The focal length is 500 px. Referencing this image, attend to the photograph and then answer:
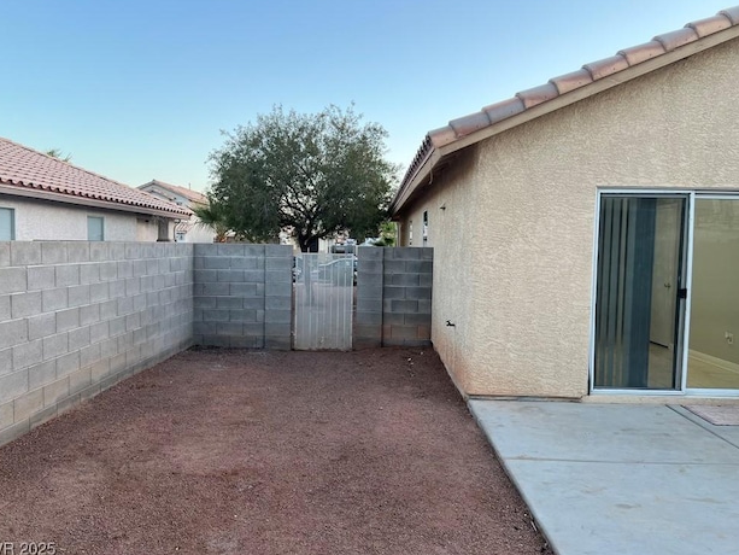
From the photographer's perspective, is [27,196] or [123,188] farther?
[123,188]

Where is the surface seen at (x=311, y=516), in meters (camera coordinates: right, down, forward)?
(-0.41, 1.70, 3.56)

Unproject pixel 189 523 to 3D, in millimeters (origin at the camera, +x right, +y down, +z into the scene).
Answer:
(-1232, 1682, 3433)

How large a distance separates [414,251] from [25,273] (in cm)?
653

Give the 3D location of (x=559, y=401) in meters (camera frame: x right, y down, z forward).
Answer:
(2.30, 1.49, 6.09)

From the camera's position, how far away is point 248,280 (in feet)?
31.5

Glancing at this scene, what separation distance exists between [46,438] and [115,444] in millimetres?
694

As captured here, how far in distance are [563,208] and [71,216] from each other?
1345 cm

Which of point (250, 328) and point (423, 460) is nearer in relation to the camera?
point (423, 460)

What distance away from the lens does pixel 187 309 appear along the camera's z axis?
9356 millimetres

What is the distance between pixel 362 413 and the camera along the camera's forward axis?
19.7 ft

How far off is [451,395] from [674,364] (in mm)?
2727

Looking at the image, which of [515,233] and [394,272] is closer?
[515,233]

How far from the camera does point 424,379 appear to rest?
7617 mm

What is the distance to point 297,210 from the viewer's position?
20.3 m

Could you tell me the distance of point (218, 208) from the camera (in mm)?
20364

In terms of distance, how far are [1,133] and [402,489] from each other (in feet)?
58.1

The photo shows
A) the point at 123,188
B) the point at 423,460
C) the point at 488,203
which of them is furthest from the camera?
the point at 123,188

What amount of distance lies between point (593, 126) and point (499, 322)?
2536mm

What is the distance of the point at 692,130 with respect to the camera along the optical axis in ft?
19.1

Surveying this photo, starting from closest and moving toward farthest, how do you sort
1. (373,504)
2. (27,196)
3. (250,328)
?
(373,504) → (250,328) → (27,196)

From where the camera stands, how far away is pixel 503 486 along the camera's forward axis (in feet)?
13.4

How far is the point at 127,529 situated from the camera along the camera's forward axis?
3332 millimetres
